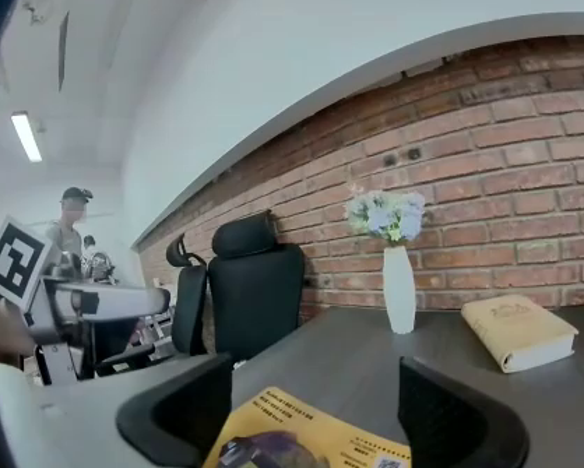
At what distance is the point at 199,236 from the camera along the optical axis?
4.730ft

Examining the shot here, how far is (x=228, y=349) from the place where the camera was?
32.60 inches

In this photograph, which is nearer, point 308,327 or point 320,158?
point 308,327

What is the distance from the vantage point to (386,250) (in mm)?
457

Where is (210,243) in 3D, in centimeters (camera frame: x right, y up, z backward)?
(-53.0, -5.8, -133.2)

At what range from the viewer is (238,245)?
877 millimetres

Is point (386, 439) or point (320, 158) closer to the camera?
point (386, 439)

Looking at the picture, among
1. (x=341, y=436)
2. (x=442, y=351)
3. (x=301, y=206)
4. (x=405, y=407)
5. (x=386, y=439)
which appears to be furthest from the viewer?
(x=301, y=206)

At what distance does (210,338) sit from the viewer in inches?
43.83

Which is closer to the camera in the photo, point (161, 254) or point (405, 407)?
point (405, 407)

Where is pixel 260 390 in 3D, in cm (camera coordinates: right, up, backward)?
(-6.7, -29.7, -34.0)

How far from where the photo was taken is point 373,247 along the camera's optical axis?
1.993 feet

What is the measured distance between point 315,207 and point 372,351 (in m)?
0.50

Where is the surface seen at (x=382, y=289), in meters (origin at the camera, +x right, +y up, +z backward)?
(0.279, -0.172, -0.599)

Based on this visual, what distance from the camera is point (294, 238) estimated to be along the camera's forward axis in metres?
0.83

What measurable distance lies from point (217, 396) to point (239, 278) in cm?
83.5

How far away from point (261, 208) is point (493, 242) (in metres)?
0.85

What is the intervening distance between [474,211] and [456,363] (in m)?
0.36

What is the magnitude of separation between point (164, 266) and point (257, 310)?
1.92 metres

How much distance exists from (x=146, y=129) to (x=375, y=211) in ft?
7.30

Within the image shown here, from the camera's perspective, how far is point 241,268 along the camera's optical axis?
2.885 feet

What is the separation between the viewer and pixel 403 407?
60 mm

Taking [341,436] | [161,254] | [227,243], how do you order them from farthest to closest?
[161,254], [227,243], [341,436]
